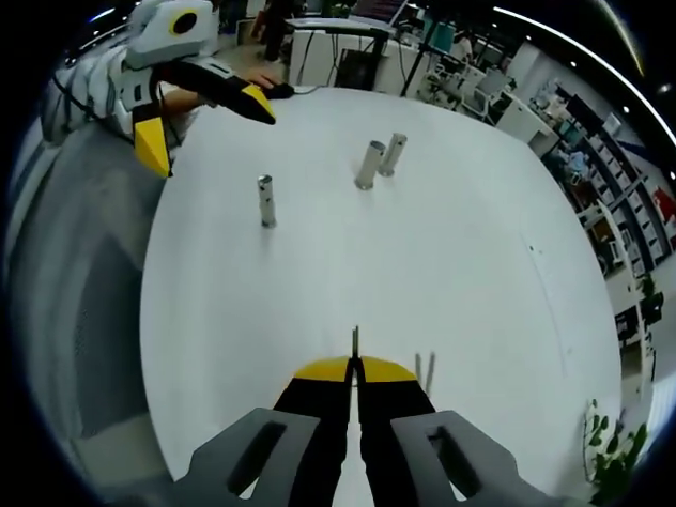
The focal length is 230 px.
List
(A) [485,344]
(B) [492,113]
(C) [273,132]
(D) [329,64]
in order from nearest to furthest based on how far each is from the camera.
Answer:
(A) [485,344], (C) [273,132], (D) [329,64], (B) [492,113]

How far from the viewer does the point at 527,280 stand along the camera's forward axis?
0.883ft

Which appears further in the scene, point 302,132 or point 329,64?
point 329,64

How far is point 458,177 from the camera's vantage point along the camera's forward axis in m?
0.35

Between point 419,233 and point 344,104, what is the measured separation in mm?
332

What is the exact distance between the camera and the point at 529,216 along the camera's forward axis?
1.174 feet

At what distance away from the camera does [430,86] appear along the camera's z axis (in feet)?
6.88

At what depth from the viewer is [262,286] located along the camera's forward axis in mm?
204

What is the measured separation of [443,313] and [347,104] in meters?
0.43

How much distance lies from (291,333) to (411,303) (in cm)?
12.3

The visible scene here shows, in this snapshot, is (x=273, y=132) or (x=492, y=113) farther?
(x=492, y=113)

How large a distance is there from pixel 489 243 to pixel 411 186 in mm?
147

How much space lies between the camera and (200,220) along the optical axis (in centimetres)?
22.4

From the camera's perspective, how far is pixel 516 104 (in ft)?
6.03

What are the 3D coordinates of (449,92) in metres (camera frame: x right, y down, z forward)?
(1.183, -1.772, 1.787)

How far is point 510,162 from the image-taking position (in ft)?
1.53

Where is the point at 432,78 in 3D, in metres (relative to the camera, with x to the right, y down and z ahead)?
(1.138, -2.202, 2.021)

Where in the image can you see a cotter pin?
[355, 341]
